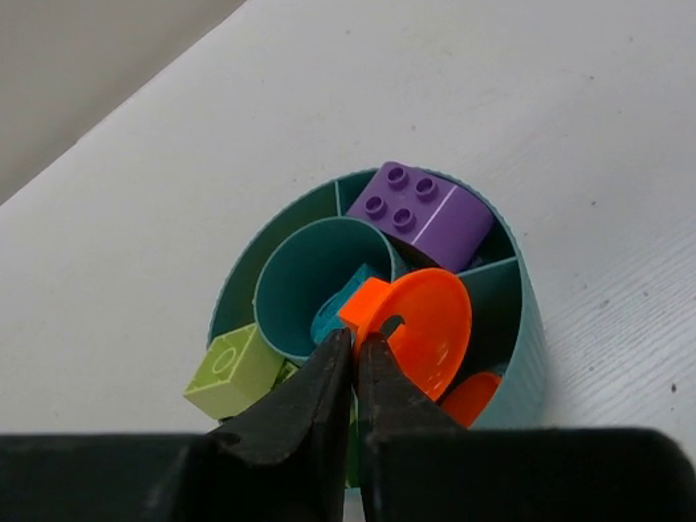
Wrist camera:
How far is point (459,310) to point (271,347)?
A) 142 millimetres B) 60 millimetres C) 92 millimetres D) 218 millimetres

C) 92 millimetres

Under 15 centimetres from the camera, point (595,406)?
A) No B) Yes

A) No

